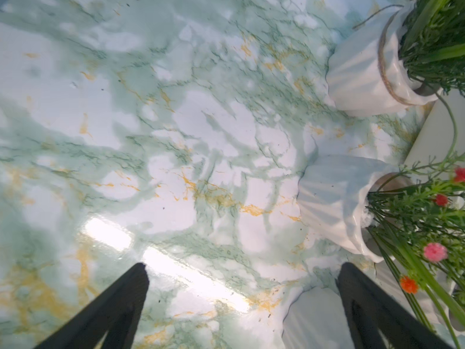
Q1. Does the left half of the photo contain less or more of the ribbed white pot at <359, 93> than the right half?
A1. less

Q2. Would turning the camera right reduce the error in centring the ribbed white pot at <359, 93>?
A2. yes

